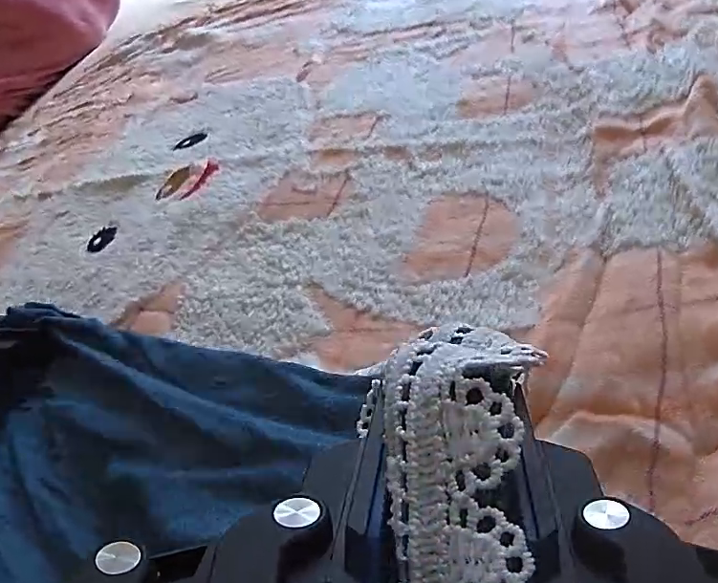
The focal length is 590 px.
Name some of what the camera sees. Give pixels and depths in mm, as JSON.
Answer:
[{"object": "pants", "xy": [93, 469], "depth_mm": 190}]

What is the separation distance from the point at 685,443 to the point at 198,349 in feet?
0.547

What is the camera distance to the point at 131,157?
17.94 inches

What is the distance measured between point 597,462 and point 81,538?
172 mm

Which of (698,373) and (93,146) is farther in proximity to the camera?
(93,146)

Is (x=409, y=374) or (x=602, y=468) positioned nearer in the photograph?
(x=409, y=374)

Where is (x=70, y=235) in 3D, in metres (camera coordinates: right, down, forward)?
(-0.211, -0.037, 0.389)

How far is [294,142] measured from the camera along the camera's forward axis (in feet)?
1.168

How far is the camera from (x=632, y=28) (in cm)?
33.0

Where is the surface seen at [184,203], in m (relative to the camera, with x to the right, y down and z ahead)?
(-0.108, -0.053, 0.348)

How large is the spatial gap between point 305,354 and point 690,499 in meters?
0.147

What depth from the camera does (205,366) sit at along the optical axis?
20.2 centimetres

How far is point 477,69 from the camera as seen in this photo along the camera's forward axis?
35.7 cm

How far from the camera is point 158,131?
0.482 m

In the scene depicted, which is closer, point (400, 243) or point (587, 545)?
point (587, 545)

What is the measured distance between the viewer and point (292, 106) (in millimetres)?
405

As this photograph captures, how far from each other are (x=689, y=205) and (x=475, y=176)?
10.4cm

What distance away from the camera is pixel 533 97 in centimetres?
30.7
